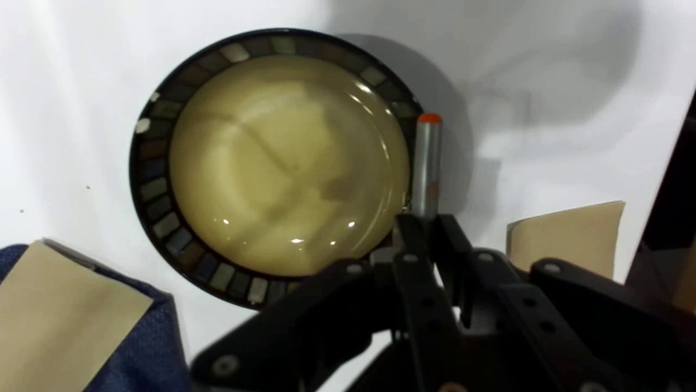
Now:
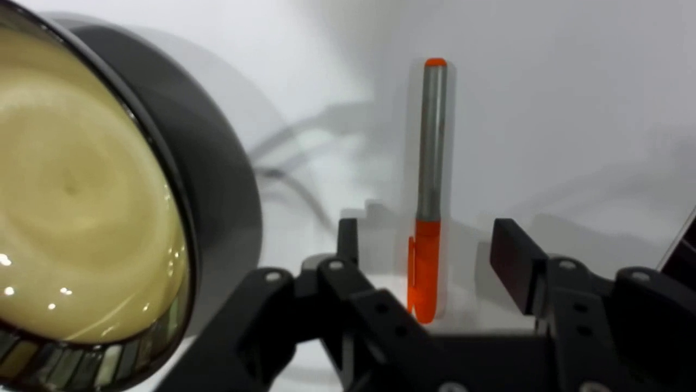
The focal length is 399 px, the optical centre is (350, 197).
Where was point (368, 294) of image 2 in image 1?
on the gripper
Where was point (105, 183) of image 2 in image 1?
[322, 156]
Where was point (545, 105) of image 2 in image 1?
[608, 17]
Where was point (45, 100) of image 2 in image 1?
[276, 108]
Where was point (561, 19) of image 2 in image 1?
out of view
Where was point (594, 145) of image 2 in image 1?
[640, 34]
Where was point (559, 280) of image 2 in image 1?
on the gripper
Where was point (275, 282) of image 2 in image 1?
on the gripper
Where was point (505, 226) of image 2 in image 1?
on the gripper
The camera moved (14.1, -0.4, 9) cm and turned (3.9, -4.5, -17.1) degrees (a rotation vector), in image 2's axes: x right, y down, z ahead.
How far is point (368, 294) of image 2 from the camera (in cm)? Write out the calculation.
In image 1: it moves with the camera, so can't triangulate
Depth ≈ 10.2 cm
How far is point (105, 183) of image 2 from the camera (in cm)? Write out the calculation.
In image 1: (322, 156)
Lens distortion: small
Corrected for the turn = (322, 156) rotated by (-3.9, 4.5, 17.1) degrees = (362, 181)
Disparity in x = 362 - 105 = 257 px
Pixels from centre = 362 - 350 = 12 px
Depth = (focal length · move right - pixels from centre · move ahead) / disparity = (399 · 14.1 - 12 · 9) / 257 = (5625.9 - 108) / 257 = 5517.9 / 257 = 21.5 cm
